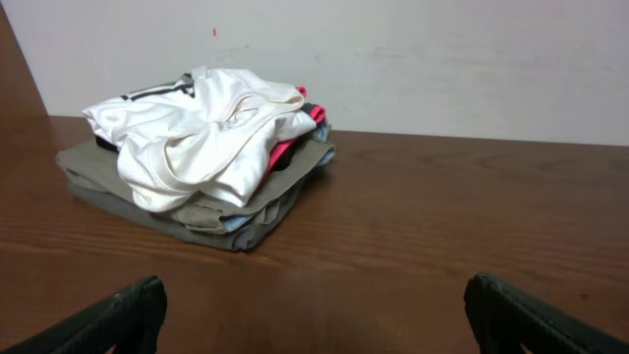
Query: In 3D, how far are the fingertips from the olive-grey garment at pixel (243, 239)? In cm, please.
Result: roughly 23.0 centimeters
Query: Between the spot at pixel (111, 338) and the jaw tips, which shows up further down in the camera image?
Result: the spot at pixel (111, 338)
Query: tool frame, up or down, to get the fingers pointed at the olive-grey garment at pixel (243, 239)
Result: down
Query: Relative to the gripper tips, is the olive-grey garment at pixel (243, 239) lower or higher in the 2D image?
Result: higher
